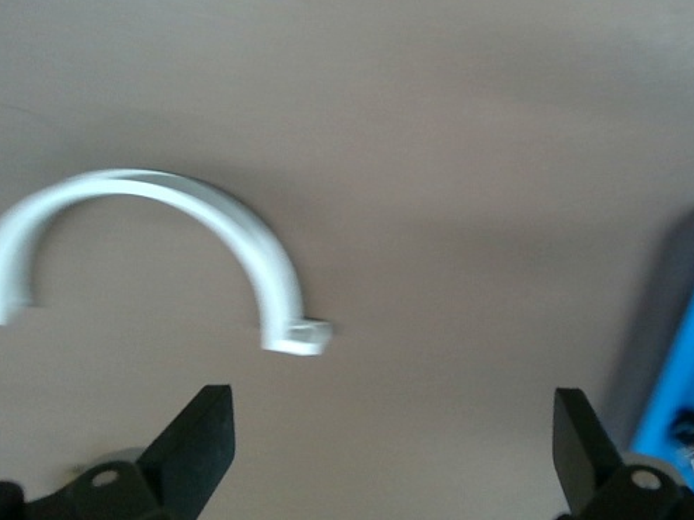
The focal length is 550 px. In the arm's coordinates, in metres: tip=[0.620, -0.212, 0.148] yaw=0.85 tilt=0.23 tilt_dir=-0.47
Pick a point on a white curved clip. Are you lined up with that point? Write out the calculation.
White curved clip: at (3, 262)
Going straight down, the gripper lands at: (393, 240)
Gap right in the image: about -0.208 m
Gap up in the image: about -0.001 m
Image right, in the arm's axes = (cos(yaw), sin(yaw)) = (cos(0.85), sin(0.85)) = (0.660, 0.751)
Image up, in the arm's axes = (-sin(yaw), cos(yaw)) = (-0.751, 0.660)
Move = gap right * image right + gap up * image up = -0.208 * (0.660, 0.751) + (-0.001) * (-0.751, 0.660) = (-0.137, -0.157) m
Target = tip + move = (0.620, -0.212) + (-0.137, -0.157) = (0.483, -0.369) m
Length of the move = sqrt((-0.137)^2 + (-0.157)^2) = 0.208 m
Lined up (within 0.02 m)? 0.208 >= 0.02, so no
